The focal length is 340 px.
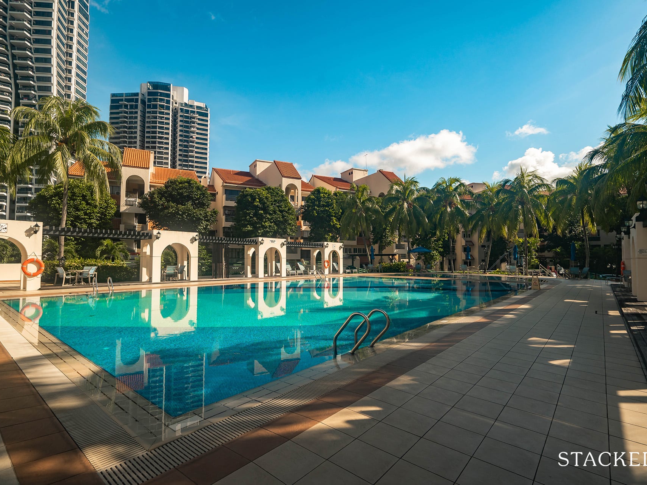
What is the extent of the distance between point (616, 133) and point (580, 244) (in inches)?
825

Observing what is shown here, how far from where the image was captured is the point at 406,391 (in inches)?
164

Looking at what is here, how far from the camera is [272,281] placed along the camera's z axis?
24.2m

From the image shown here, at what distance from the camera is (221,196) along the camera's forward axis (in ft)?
128

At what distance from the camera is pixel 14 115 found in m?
17.3

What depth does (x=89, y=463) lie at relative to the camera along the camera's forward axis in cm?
258

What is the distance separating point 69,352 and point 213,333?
10.5 ft

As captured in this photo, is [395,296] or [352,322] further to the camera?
[395,296]

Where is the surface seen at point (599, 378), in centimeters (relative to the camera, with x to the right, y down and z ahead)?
(375, 185, 481)

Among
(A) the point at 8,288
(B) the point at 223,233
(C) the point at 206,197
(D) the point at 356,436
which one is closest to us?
(D) the point at 356,436

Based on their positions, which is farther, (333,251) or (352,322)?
(333,251)

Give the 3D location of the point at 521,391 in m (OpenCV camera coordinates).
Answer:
(2.40, 1.81, 4.26)

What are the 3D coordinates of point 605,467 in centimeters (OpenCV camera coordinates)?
(215, 172, 271)

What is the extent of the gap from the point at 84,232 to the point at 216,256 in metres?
8.70

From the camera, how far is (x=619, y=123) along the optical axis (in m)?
19.4

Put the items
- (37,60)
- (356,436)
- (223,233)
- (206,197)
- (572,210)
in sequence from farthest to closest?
(37,60) > (223,233) > (206,197) > (572,210) > (356,436)

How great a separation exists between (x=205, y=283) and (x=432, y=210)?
2562 centimetres

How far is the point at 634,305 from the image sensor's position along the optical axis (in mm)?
11634

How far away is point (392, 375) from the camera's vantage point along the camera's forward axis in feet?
15.6

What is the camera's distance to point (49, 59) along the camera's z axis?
70.6 m

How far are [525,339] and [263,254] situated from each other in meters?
21.5

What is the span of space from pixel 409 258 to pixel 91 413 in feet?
115

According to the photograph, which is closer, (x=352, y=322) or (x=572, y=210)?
(x=352, y=322)
